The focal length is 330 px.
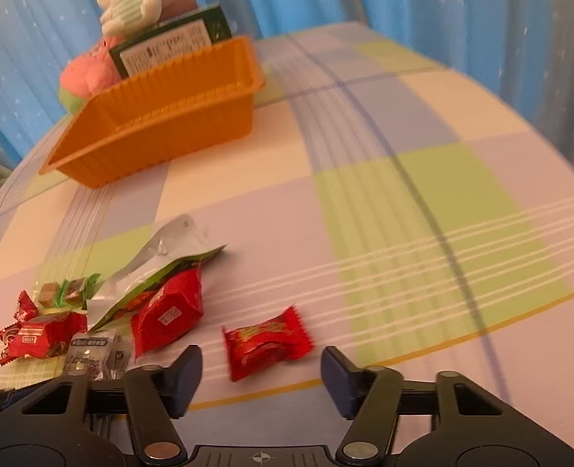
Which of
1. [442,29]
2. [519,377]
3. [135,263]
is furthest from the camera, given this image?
[442,29]

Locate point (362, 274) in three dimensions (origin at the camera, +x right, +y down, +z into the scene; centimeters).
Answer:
(4.7, 2.5, 20.5)

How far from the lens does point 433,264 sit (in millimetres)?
199

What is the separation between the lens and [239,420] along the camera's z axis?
0.156 m

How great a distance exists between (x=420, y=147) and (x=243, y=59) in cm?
26.8

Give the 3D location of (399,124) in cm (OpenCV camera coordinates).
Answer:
(11.4, -11.2, 31.7)

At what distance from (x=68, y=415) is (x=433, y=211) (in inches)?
9.41

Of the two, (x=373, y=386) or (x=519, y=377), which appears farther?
(x=519, y=377)

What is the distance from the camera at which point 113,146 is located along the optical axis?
1.035ft

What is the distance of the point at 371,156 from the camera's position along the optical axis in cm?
28.7

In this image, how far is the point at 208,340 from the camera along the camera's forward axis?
0.195 m

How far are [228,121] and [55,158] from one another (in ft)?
0.717

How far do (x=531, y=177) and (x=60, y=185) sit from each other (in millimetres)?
569

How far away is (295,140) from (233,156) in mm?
64

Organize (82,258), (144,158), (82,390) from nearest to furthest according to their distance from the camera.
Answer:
(82,390), (82,258), (144,158)

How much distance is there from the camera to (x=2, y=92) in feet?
2.939

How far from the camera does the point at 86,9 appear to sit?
2.240 feet

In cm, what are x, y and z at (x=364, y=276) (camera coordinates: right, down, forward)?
(4.8, 2.6, 20.4)

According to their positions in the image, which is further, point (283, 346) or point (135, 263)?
point (135, 263)

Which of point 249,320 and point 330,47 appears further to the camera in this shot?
point 330,47

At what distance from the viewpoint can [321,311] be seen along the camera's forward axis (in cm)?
19.3

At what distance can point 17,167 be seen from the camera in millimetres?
560

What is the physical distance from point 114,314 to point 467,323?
0.219 meters
